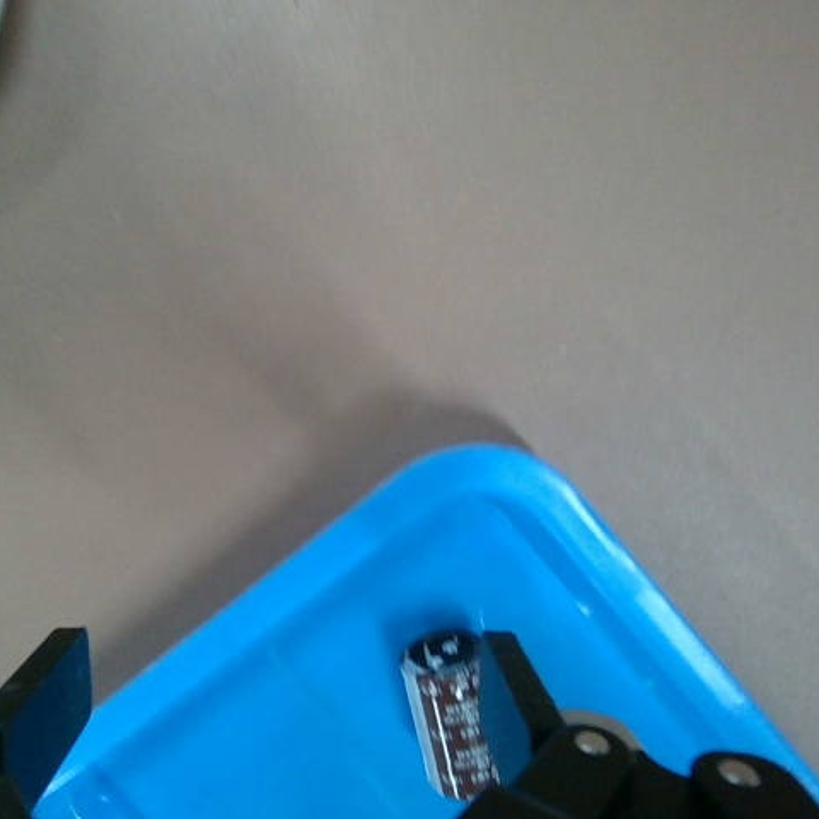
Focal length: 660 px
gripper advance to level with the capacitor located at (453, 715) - 0.041 m
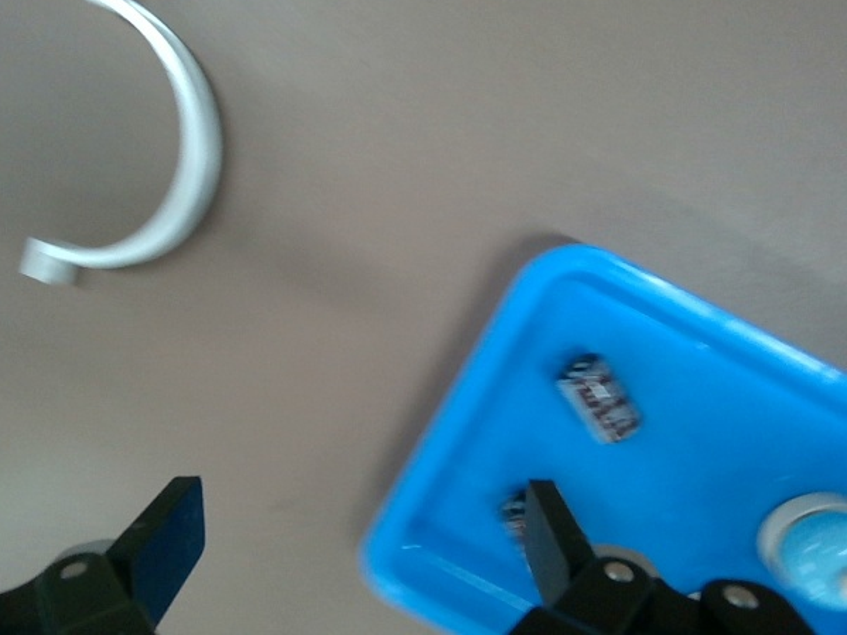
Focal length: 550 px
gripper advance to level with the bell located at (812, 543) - 0.148 m
